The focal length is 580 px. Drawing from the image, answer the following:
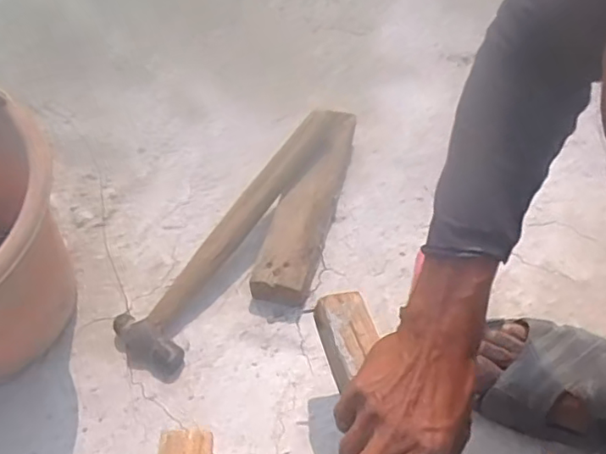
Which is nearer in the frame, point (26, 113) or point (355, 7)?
point (26, 113)

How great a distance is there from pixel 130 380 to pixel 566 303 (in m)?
0.449

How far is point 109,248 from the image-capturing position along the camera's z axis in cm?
64.8

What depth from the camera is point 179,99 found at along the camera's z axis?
30.88 inches

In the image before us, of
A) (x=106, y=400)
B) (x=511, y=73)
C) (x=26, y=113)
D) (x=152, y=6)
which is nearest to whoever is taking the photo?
(x=511, y=73)

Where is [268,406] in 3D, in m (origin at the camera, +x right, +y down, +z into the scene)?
(-0.032, 0.168, 0.539)

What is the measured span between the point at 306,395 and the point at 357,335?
4.97 inches

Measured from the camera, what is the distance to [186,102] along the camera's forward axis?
776 millimetres

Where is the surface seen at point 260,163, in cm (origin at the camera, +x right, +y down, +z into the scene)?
(-5.3, -8.0, 72.3)

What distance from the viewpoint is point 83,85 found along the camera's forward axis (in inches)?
32.19

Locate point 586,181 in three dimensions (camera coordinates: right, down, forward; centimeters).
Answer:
(35.0, -5.6, 71.7)

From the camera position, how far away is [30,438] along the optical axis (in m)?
0.540

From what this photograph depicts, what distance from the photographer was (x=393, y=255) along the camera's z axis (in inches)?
25.12

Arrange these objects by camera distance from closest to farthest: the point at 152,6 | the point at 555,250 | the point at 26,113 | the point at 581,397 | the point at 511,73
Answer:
the point at 511,73 < the point at 581,397 < the point at 555,250 < the point at 26,113 < the point at 152,6

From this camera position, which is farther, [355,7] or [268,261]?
[355,7]

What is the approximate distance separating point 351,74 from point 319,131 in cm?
19.6

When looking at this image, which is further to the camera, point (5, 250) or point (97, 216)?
point (97, 216)

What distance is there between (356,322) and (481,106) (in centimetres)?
18.6

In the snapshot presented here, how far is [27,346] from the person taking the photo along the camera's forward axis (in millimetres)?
558

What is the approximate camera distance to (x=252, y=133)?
750 mm

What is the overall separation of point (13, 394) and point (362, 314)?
1.123 ft

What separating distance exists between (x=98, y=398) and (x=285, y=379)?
0.576 feet

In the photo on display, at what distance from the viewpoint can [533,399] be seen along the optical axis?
504 mm
